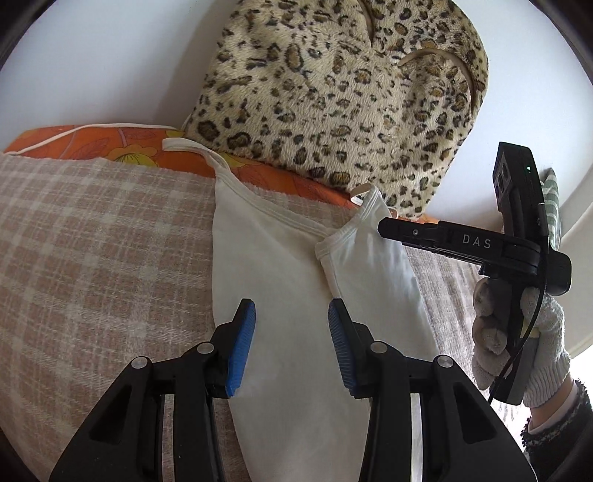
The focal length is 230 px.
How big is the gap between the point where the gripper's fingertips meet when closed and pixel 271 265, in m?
0.031

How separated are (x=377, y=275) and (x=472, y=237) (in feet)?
0.285

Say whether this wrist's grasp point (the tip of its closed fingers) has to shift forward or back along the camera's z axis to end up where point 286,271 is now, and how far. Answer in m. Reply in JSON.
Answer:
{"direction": "forward", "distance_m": 0.021}

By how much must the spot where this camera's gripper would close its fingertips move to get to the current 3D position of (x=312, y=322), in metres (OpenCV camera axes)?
(0.013, 0.015, 0.012)

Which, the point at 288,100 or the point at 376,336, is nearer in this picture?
the point at 376,336

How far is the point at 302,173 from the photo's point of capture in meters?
0.258

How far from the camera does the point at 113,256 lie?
0.393 feet

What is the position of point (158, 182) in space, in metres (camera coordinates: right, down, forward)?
(-0.119, -0.056, 0.171)

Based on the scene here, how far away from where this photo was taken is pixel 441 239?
0.445 feet

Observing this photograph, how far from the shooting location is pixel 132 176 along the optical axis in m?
0.162

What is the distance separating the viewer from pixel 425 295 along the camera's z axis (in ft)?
0.753

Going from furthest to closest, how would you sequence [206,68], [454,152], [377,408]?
1. [454,152]
2. [206,68]
3. [377,408]

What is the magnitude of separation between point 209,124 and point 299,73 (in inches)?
4.37

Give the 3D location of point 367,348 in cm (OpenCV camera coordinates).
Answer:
(2.9, 4.0, 8.0)

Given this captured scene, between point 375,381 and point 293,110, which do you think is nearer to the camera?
point 375,381

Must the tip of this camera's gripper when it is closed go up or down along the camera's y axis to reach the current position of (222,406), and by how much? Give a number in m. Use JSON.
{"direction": "down", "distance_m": 0.055}

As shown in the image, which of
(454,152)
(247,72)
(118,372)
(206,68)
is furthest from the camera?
(454,152)

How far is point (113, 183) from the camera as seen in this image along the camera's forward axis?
5.88 inches

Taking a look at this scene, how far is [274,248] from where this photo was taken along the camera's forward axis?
0.505 ft

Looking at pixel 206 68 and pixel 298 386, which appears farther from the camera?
pixel 206 68

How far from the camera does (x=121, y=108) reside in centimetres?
23.3

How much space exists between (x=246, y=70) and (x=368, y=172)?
0.629 ft

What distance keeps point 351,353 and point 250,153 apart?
0.224 m

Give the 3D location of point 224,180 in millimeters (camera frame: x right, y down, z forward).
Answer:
(-56, -53, 176)

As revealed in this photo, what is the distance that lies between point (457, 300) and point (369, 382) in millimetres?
281

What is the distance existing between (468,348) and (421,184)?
244mm

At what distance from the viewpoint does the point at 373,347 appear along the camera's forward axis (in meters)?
0.078
